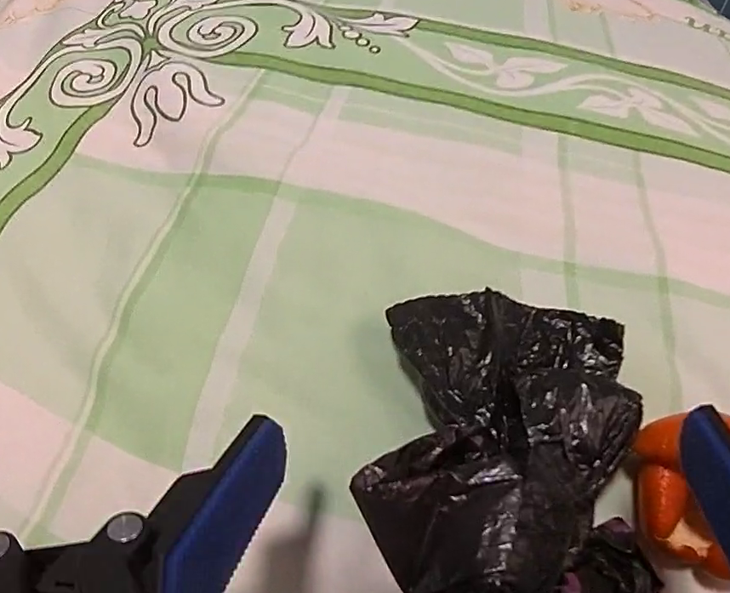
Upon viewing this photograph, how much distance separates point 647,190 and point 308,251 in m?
0.170

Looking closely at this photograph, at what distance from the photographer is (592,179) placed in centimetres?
23.5

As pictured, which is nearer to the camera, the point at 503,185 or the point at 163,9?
the point at 503,185

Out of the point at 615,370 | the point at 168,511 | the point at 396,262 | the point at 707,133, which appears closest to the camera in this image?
the point at 168,511

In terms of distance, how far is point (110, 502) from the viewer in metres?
0.145

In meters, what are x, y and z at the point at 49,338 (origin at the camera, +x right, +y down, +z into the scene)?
(-0.124, 0.017, 0.177)

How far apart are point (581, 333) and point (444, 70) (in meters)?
0.193

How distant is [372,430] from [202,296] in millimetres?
80

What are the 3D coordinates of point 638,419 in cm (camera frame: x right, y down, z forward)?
(8.0, 3.8, 13.8)

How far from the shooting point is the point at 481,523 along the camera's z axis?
10.8 centimetres

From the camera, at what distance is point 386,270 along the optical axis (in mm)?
198

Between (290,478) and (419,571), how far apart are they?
0.187 feet

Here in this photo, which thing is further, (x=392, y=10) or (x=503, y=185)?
(x=392, y=10)

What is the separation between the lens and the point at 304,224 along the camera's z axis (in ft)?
0.689

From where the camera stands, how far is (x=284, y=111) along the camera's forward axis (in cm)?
25.3

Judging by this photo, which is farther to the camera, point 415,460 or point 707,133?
point 707,133

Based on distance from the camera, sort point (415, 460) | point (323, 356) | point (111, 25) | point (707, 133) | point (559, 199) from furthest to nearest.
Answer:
point (111, 25), point (707, 133), point (559, 199), point (323, 356), point (415, 460)

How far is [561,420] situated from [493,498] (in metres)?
0.036

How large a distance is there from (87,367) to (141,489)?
51 millimetres

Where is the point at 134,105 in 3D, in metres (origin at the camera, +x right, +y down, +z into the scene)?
(-0.132, -0.101, 0.256)

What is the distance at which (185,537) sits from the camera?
0.077 m

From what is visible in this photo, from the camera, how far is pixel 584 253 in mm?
208

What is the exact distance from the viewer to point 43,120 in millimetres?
249
